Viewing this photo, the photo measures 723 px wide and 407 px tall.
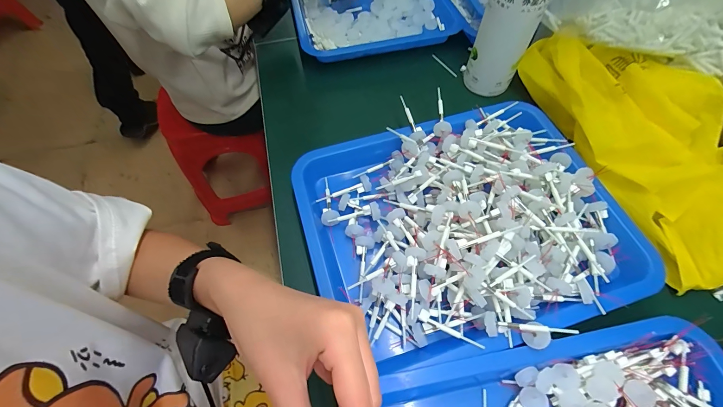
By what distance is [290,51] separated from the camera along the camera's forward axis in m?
0.558

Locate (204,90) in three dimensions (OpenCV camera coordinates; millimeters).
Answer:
(-352, -254, 699)

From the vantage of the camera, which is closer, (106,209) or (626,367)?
(626,367)

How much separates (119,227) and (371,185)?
0.258 m

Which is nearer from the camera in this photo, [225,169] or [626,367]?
[626,367]

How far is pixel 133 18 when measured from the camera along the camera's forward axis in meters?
0.397

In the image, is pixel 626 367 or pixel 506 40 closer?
pixel 626 367

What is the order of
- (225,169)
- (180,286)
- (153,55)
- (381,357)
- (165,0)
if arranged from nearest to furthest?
(180,286)
(381,357)
(165,0)
(153,55)
(225,169)

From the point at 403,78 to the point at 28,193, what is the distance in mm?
448

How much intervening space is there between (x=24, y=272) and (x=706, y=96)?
0.630 meters

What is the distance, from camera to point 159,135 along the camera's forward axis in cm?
137.3

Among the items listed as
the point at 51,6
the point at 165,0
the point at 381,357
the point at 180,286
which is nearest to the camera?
the point at 180,286

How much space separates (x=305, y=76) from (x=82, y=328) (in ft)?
1.381

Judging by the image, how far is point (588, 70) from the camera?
0.370m

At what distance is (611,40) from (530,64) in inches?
3.69

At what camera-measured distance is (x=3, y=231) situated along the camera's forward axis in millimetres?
209

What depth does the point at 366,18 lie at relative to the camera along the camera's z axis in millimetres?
545

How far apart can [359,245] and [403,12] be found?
45.1 cm

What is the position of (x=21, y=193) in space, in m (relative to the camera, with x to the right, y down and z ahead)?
(-0.251, -0.007, 0.230)

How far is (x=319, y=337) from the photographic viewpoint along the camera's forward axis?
0.175 meters

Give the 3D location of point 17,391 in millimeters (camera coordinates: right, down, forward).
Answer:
(-212, 116, 192)

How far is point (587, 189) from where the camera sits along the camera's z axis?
315mm

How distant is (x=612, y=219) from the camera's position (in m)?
0.333
